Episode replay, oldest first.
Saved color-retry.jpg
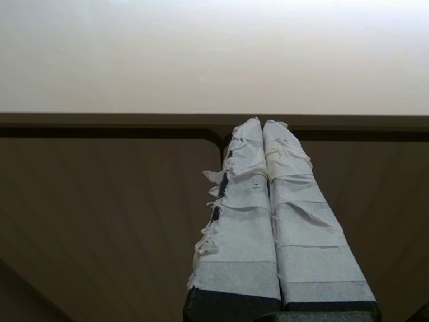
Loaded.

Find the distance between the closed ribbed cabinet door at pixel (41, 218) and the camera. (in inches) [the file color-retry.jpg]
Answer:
22.2
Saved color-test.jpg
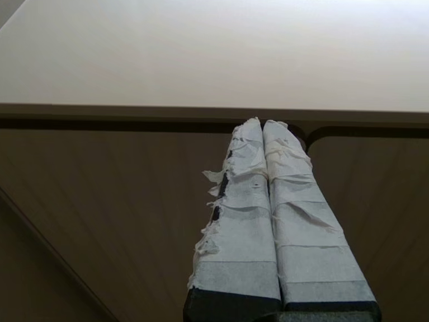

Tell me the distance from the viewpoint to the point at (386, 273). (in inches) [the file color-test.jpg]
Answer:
25.4
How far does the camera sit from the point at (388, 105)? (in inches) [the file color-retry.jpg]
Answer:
14.6
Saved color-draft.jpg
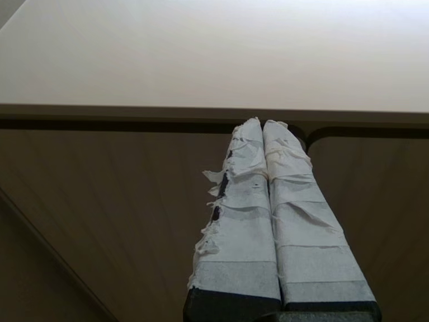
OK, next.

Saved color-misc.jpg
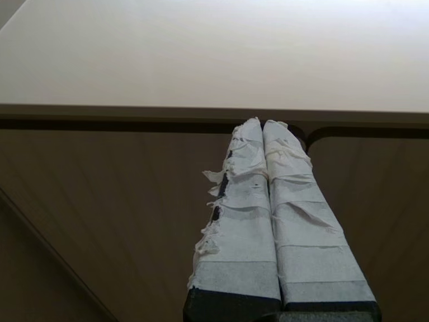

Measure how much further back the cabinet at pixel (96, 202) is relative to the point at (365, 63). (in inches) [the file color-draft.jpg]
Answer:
5.3
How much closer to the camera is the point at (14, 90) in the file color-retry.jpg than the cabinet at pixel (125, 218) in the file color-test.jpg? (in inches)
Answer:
6.1
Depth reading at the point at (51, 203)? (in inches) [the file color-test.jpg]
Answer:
22.2
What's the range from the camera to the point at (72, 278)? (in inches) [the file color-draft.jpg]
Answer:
31.2
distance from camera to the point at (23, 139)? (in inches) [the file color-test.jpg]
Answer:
17.8
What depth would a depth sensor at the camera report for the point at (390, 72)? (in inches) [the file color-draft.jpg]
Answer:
15.9
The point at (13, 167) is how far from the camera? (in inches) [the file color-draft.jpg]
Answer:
19.5
